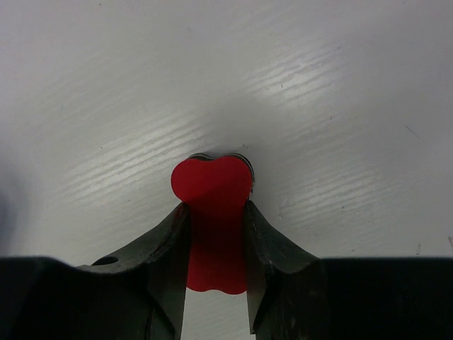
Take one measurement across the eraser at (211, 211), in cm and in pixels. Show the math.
True size ≈ 6.7 cm
Opposite edges: (211, 158), (211, 290)
Size in pixels = 290 - 158 = 132 px
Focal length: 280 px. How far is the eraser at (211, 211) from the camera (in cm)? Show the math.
Distance = focal length * true size / size in pixels = 280 * 6.7 / 132 = 14.2 cm
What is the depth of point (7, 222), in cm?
16.7
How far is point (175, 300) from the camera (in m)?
0.097
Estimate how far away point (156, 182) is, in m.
0.155
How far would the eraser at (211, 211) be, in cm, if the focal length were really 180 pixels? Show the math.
Distance = focal length * true size / size in pixels = 180 * 6.7 / 132 = 9.1 cm
